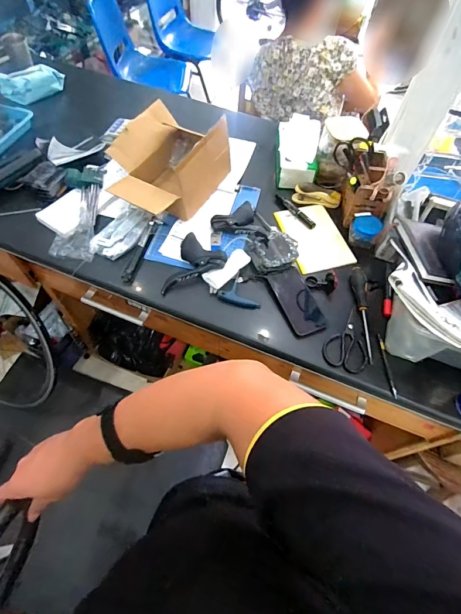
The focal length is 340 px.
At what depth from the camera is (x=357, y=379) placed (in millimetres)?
702

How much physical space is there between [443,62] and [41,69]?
3.888ft

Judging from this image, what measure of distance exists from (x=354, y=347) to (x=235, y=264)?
0.317 meters

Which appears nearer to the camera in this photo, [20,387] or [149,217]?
[149,217]

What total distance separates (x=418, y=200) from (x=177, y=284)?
0.590 meters

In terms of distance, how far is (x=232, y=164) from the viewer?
98.9 cm

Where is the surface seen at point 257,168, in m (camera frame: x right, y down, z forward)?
(0.082, -0.422, 1.020)

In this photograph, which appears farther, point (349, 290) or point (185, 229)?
point (185, 229)

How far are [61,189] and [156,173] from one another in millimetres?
253

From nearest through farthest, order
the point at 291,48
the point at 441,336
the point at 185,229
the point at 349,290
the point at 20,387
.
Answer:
the point at 441,336, the point at 349,290, the point at 185,229, the point at 291,48, the point at 20,387

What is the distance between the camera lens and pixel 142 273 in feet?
2.658

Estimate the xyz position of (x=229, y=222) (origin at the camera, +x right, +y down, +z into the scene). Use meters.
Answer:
(-0.002, -0.213, 0.851)

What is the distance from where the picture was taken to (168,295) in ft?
2.558

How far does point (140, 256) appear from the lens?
816 mm

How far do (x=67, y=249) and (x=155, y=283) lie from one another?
0.224 m

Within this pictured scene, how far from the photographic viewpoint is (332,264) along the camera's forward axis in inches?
32.45

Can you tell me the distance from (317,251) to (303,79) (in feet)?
2.850

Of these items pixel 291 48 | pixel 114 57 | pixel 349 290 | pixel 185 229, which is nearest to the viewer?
pixel 349 290

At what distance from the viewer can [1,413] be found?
4.855 ft

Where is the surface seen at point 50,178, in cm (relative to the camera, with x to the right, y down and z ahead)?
(-46.6, -33.5, 88.6)

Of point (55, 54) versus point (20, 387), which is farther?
point (55, 54)

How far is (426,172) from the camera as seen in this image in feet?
2.832

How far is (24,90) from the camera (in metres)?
1.061
